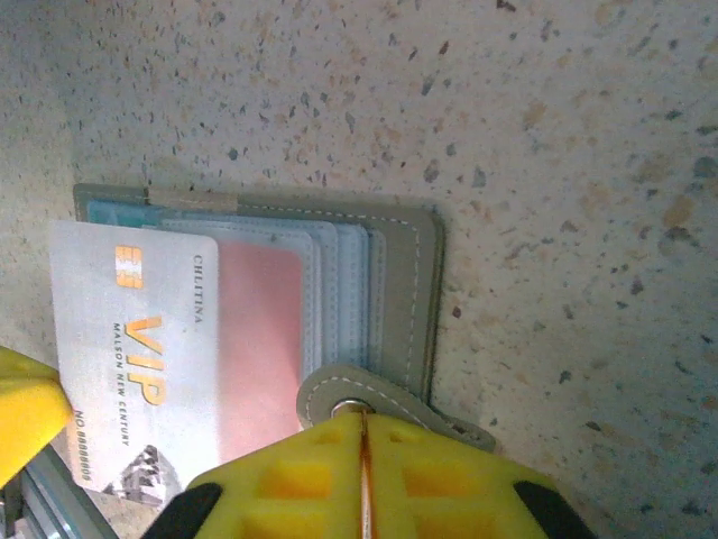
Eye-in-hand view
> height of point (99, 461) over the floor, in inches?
1.2
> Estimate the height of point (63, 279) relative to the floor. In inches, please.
1.3
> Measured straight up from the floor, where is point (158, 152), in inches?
0.0
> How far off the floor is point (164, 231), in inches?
0.8
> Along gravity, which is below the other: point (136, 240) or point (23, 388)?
point (136, 240)
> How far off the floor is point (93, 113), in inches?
0.0
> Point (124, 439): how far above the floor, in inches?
1.0
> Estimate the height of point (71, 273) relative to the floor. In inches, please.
1.2
